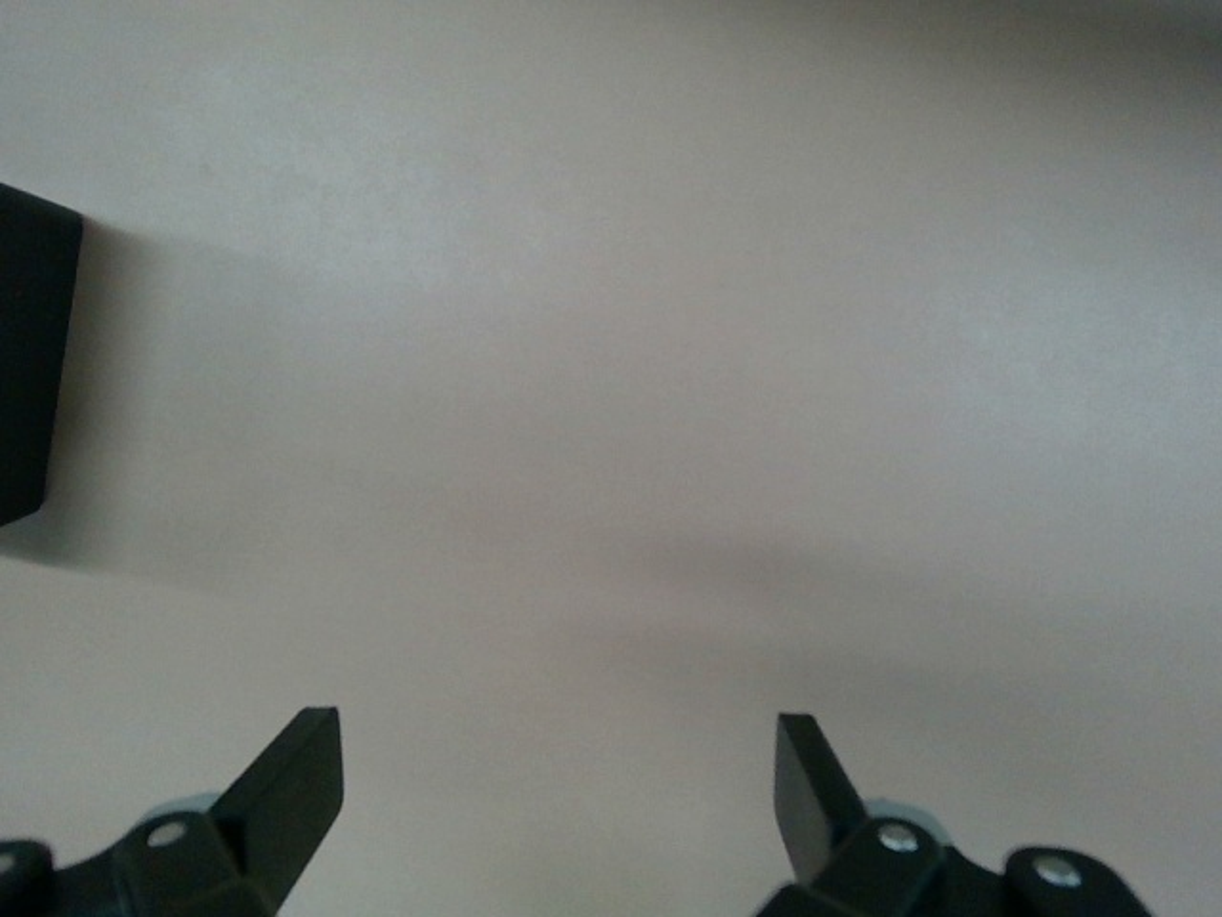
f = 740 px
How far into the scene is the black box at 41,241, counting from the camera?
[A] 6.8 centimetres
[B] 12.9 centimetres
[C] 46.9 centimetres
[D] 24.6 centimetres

C

